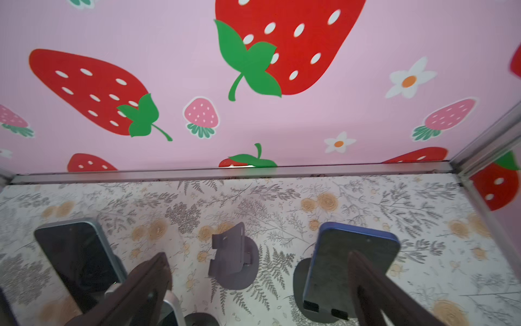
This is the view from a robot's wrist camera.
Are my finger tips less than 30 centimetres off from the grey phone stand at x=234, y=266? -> Yes.
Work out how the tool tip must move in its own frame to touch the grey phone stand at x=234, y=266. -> Left by 2.9 centimetres, down by 14.1 centimetres, forward by 9.5 centimetres.
